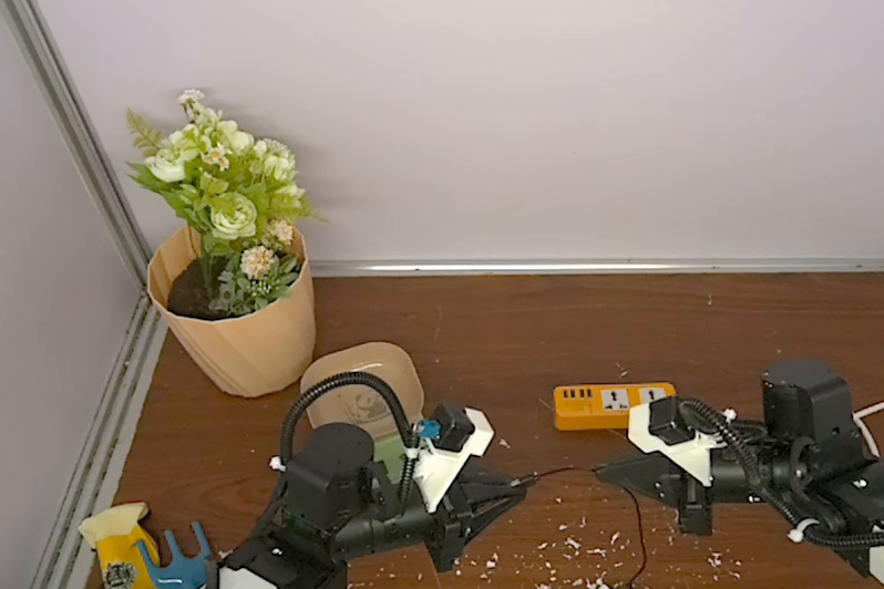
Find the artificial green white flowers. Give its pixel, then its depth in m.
(242, 199), 0.927 m
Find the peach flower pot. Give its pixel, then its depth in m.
(268, 352), 0.988 m
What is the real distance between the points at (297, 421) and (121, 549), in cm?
45.1
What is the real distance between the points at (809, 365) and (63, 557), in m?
0.879
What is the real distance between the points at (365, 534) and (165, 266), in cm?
53.4
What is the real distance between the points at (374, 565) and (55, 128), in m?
0.685
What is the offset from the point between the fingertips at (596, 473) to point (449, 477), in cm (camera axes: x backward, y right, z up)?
6.4, -13.5, 0.7
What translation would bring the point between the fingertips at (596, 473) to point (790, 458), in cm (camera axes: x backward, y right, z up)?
12.0, 13.6, 3.1
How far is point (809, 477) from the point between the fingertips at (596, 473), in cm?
19.2
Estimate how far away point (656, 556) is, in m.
0.939
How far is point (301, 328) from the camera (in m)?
0.994
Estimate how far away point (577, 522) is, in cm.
96.8
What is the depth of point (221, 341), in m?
0.967
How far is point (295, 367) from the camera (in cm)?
103.1
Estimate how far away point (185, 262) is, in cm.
105.6
